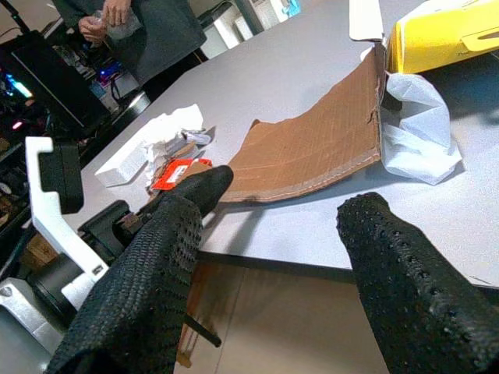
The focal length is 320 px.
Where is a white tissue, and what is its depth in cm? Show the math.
Position in the image: (419, 149)
Edge pixels: (420, 77), (422, 180)
Size in the image = √((422 − 420)² + (180 − 77)²) = 103 px
Physical size ≈ 5.9 cm
Distance = focal length × physical size / size in the image = 320 × 5.9 / 103 = 18.3 cm
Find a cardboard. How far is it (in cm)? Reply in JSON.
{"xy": [288, 159], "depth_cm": 28.1}
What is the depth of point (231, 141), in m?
0.406
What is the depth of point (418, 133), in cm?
19.5
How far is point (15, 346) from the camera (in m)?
0.149
